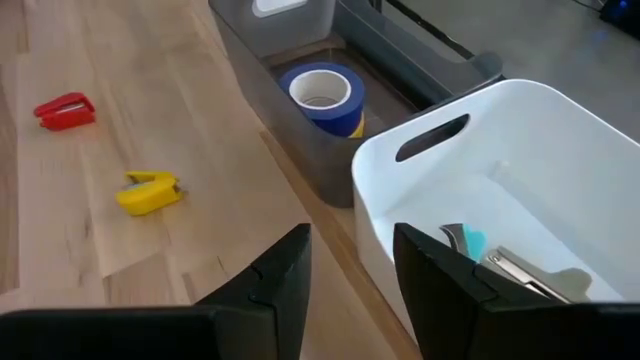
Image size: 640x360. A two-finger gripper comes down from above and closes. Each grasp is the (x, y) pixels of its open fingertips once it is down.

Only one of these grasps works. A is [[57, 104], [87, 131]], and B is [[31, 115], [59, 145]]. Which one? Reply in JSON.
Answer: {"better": "A", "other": "slips"}

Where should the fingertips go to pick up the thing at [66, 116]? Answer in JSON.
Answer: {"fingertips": [[17, 126], [118, 101]]}

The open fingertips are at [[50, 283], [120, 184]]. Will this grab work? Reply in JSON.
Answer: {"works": false, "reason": "misses"}

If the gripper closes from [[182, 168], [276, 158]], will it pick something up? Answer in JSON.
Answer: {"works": false, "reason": "misses"}

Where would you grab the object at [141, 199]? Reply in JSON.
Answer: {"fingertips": [[136, 229], [163, 170]]}

